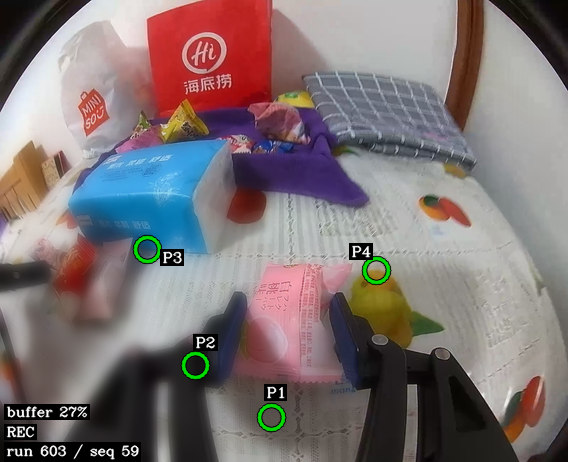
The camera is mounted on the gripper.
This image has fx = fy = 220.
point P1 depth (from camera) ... 85 millimeters
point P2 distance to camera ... 61 millimeters
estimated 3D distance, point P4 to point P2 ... 135 millimeters
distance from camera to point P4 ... 152 millimeters
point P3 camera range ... 160 millimeters
